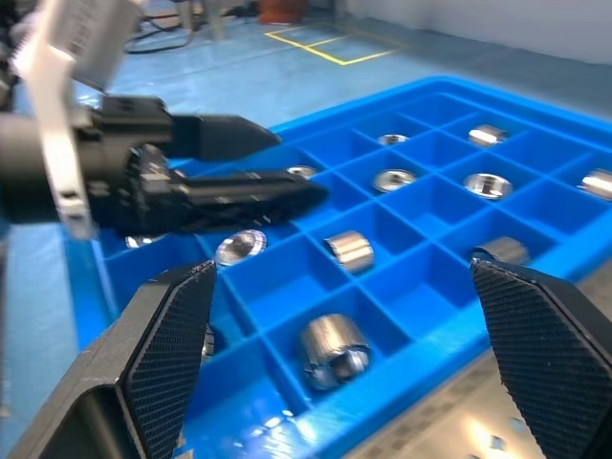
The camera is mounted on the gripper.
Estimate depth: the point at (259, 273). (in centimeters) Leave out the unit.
21.9

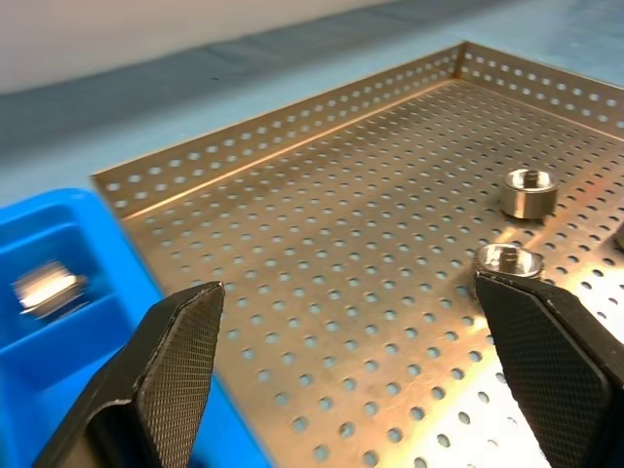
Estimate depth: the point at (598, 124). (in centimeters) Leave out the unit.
35.1

